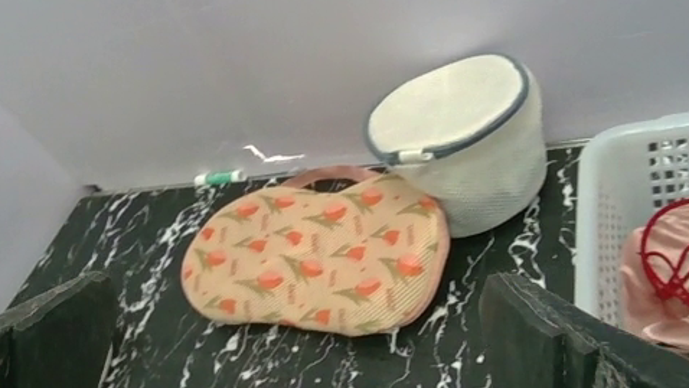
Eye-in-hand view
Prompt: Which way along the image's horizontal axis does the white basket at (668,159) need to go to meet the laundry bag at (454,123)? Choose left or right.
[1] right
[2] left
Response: 2

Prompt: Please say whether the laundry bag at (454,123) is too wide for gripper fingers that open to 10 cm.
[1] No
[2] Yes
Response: 2

